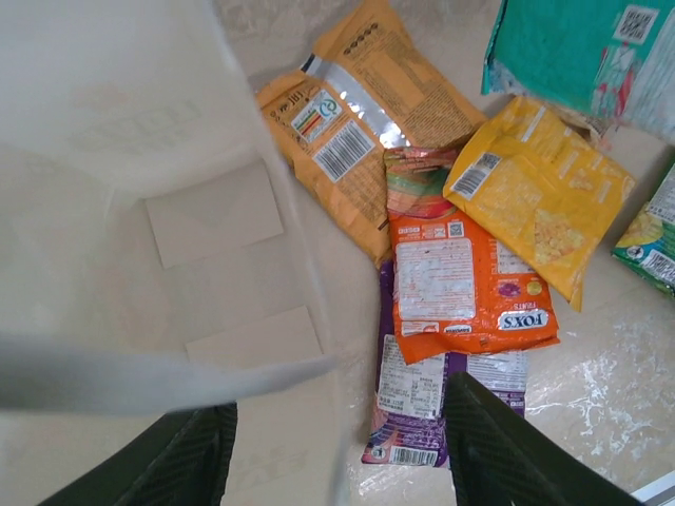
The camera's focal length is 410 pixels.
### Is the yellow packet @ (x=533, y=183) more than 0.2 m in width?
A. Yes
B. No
B

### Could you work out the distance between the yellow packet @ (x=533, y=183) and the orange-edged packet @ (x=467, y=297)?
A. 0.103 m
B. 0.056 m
A

